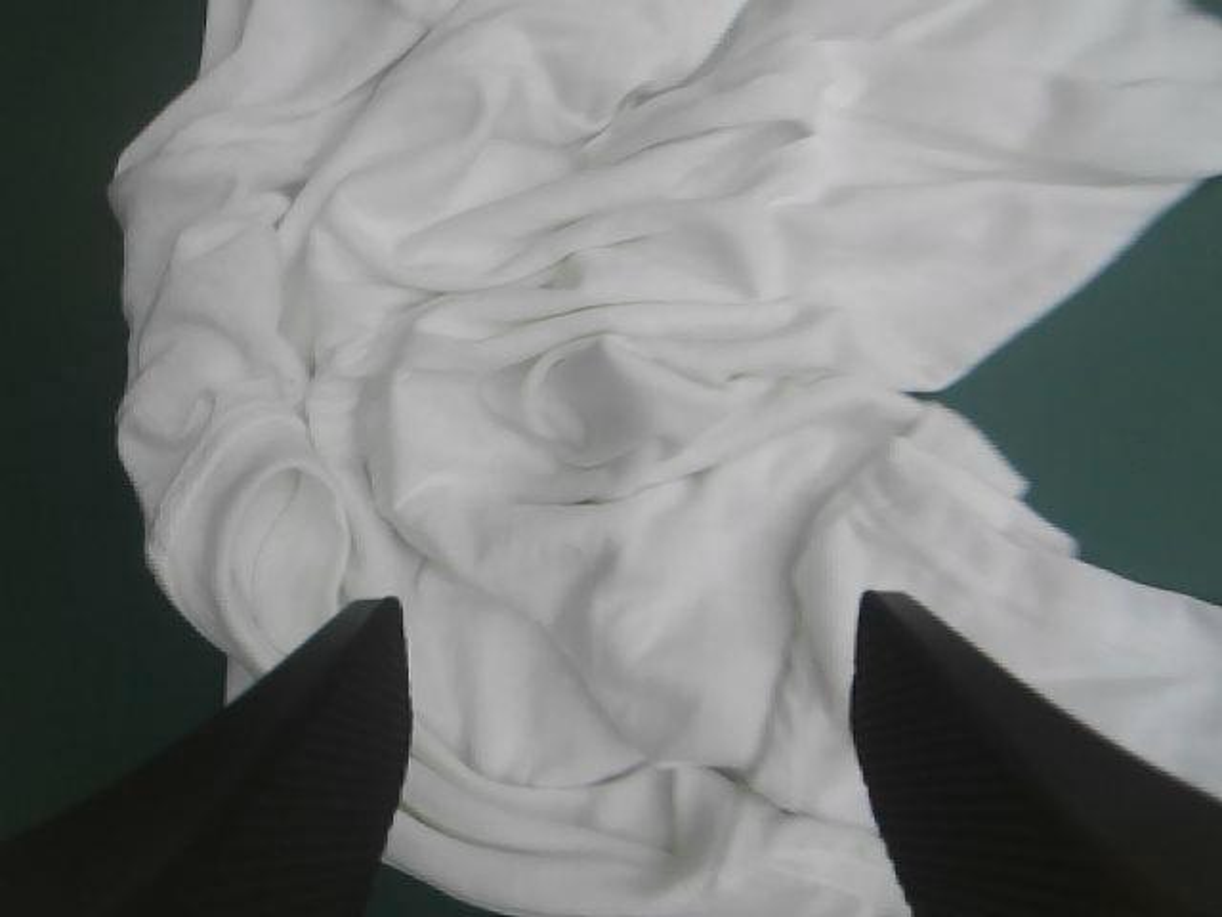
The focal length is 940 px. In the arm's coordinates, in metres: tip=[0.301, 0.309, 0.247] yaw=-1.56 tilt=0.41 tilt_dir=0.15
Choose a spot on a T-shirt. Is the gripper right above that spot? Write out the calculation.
T-shirt: pixel (611, 383)
Going straight down, the gripper lands at: (642, 543)
Gap right in the image: about -0.010 m
Gap up in the image: about 0.048 m
Image right, in the arm's axes = (cos(yaw), sin(yaw)) = (cos(-1.56), sin(-1.56)) = (0.011, -1.000)
Image up, in the arm's axes = (-sin(yaw), cos(yaw)) = (1.000, 0.011)
Move = gap right * image right + gap up * image up = -0.010 * (0.011, -1.000) + 0.048 * (1.000, 0.011) = (0.048, 0.011) m
Target = tip + move = (0.301, 0.309) + (0.048, 0.011) = (0.349, 0.320) m
Length of the move = sqrt(0.048^2 + 0.011^2) = 0.049 m
Lined up (within 0.02 m)? 0.049 >= 0.02, so no
